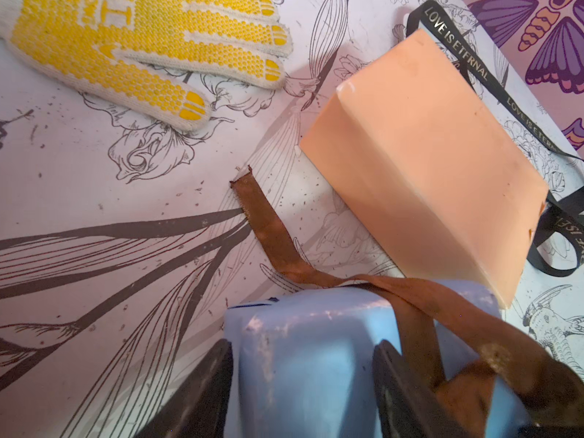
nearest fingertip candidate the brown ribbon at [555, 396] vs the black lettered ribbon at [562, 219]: brown ribbon
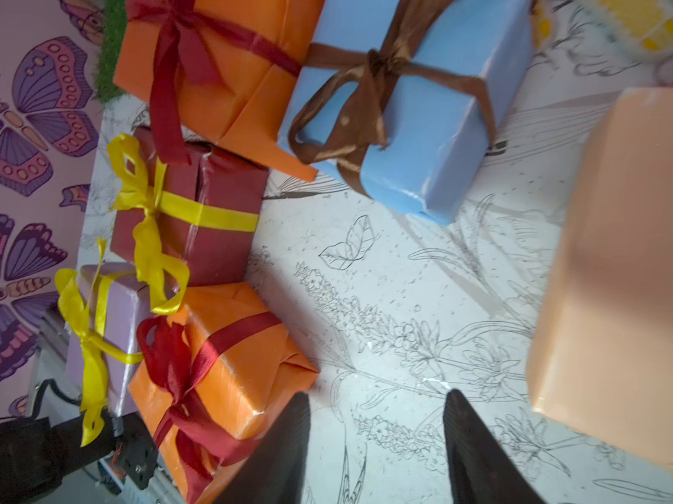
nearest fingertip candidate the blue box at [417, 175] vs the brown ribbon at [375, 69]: blue box
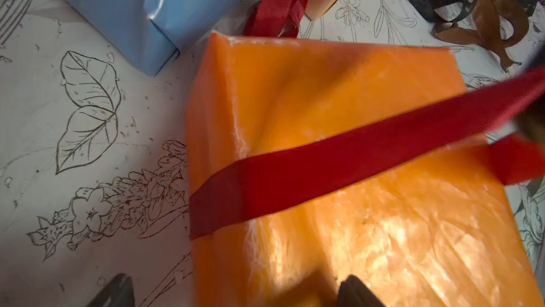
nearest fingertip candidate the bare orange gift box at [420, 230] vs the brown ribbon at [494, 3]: bare orange gift box
